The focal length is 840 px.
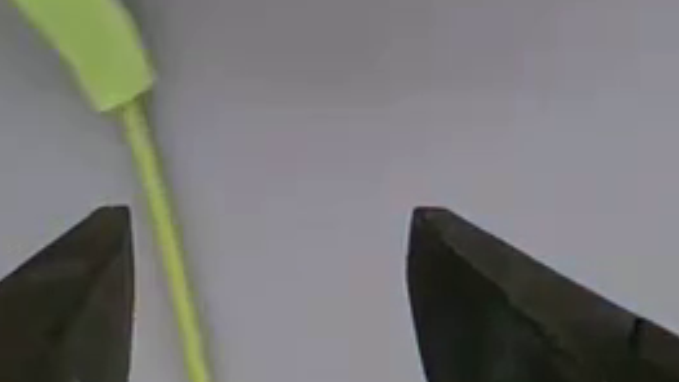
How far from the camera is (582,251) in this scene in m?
0.198

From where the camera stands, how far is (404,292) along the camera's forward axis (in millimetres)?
197

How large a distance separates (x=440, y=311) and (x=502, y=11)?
0.312ft

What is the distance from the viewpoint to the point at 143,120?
17.4cm

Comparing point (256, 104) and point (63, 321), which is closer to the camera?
point (63, 321)

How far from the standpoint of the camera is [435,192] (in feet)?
0.619

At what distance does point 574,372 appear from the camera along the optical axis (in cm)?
7.2

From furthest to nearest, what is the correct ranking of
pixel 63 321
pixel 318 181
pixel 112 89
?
pixel 318 181, pixel 112 89, pixel 63 321

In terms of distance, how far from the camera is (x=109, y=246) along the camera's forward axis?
0.088 m

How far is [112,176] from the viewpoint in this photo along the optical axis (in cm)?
17.9

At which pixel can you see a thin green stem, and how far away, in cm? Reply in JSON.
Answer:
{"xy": [176, 277], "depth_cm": 18.7}

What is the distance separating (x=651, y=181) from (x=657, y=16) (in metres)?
0.036

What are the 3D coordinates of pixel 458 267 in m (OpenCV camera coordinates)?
(0.012, 0.008, 0.091)

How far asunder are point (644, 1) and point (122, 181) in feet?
0.377

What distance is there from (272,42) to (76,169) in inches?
2.01

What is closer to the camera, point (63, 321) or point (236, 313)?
point (63, 321)

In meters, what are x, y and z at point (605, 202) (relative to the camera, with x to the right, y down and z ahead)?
(0.056, 0.002, 0.194)

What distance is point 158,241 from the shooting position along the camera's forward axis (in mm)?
185
